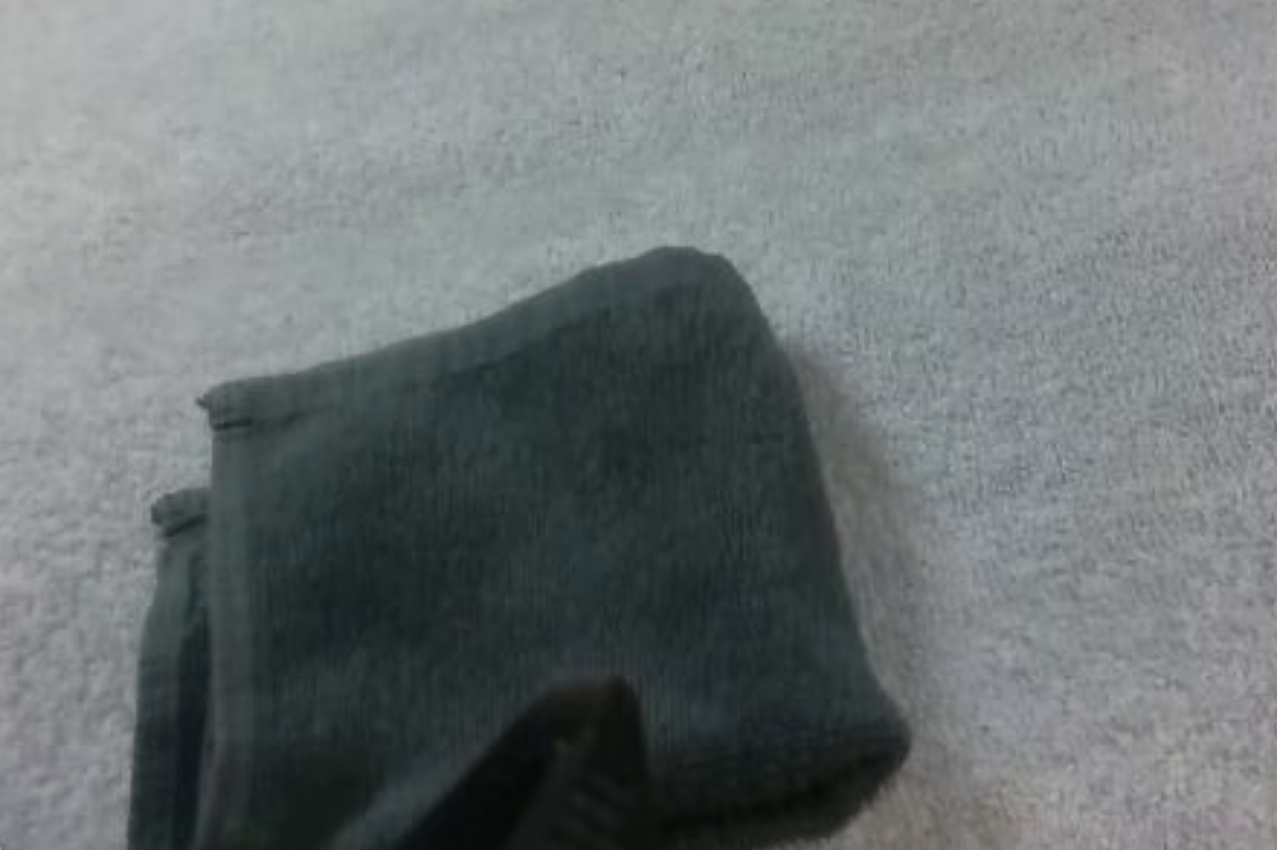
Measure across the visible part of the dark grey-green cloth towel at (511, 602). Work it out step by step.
Actual size: about 14.5 cm
Edges: (139, 702), (832, 518)
Size in the image = sqrt((832 - 139)^2 + (702 - 518)^2) = 717 px
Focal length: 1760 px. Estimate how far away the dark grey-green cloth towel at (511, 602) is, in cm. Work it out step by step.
Depth = focal length * actual size / size in the image = 1760 * 14.5 / 717 = 35.6 cm
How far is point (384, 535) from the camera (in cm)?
37.1
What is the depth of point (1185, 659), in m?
0.373
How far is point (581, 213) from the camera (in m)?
0.504
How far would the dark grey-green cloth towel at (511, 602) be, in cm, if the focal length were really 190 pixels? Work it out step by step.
Depth = focal length * actual size / size in the image = 190 * 14.5 / 717 = 3.8 cm
